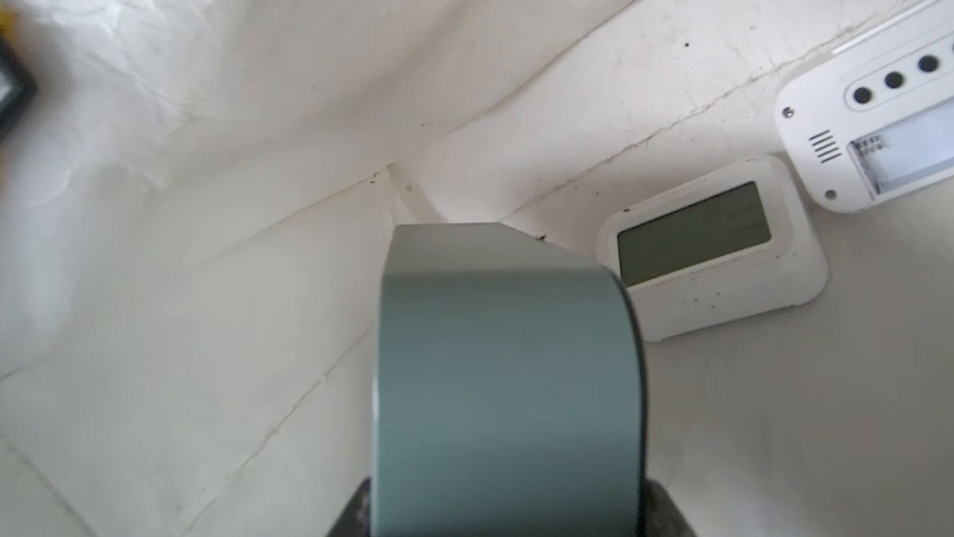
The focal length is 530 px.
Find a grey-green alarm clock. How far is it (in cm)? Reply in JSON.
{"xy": [507, 418], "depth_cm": 7.5}
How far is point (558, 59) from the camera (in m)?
0.254
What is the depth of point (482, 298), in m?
0.080
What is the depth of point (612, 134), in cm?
25.7
